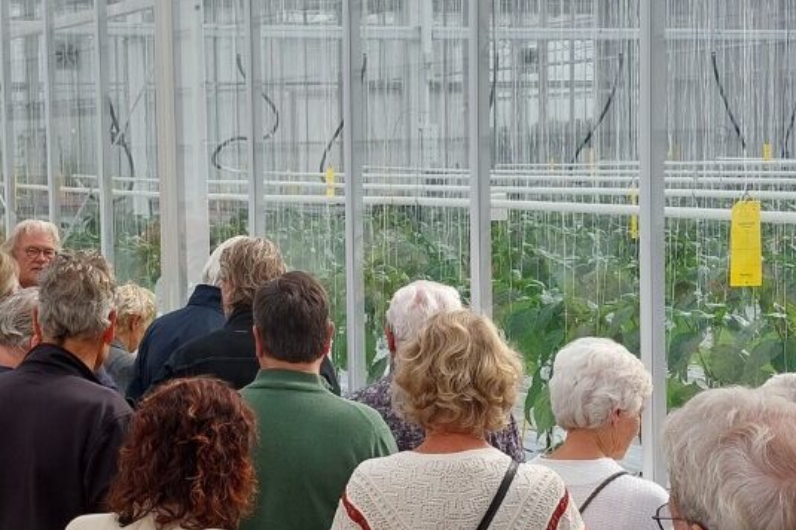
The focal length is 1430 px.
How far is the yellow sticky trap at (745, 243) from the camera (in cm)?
374.2
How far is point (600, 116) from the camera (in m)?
4.176
